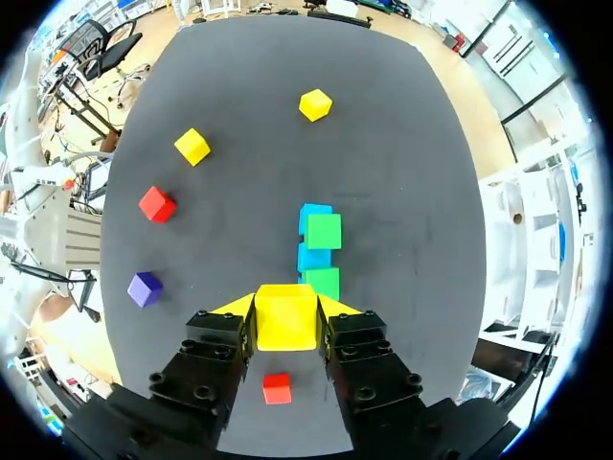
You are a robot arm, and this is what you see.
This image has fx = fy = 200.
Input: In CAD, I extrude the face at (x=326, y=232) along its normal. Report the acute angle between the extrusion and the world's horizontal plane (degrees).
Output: 89
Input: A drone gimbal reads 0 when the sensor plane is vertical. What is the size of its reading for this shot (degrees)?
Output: 79
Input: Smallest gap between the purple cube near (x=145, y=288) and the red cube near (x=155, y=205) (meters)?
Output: 0.06
